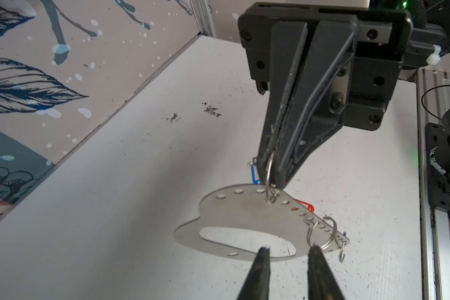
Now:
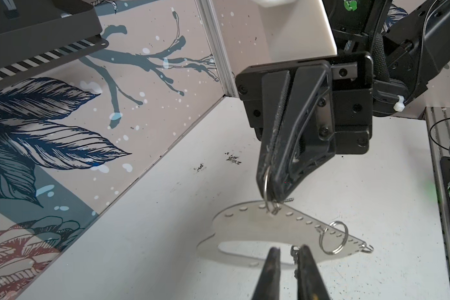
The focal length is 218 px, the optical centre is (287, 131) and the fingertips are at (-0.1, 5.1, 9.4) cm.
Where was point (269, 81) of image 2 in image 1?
[281, 33]
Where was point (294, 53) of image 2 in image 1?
out of view
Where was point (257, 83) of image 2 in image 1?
[266, 31]
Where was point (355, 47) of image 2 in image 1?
out of view
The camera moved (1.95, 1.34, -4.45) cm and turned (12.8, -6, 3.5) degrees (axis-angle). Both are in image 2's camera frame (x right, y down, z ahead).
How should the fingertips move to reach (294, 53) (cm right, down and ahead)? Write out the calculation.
In image 1: out of view, so can't triangulate
Depth ≈ 16.5 cm
Right of the camera ≈ 0.5 cm
Down from the camera ≈ -5.5 cm
From the fingertips = (right, down, depth) - fingertips = (0.5, -5.5, 16.5) - (-0.1, 5.1, 9.4) = (0.6, -10.6, 7.1) cm
Is that point where the fingertips would close? no
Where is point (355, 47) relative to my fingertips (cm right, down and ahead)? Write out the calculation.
In image 1: out of view, so can't triangulate
Depth ≈ 21.5 cm
Right of the camera ≈ 6.7 cm
Down from the camera ≈ -7.8 cm
From the fingertips = (right, down, depth) - fingertips = (6.7, -7.8, 21.5) - (-0.1, 5.1, 9.4) = (6.8, -12.9, 12.1) cm
Is that point where the fingertips would close? no
